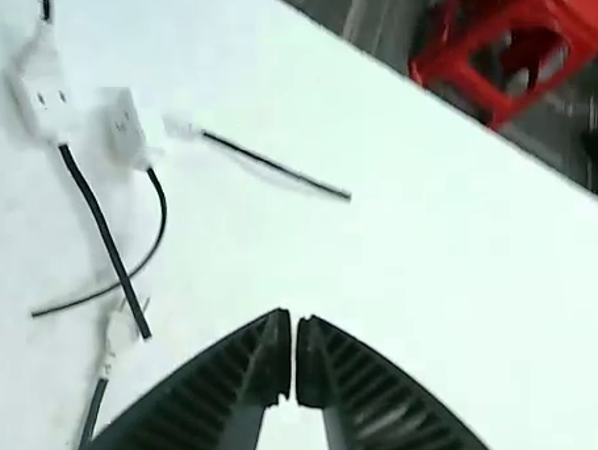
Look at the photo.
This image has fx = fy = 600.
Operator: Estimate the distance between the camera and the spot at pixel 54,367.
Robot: 33.3 centimeters
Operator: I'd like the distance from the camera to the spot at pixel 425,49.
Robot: 160.5 centimeters
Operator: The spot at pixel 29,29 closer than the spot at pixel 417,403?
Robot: no
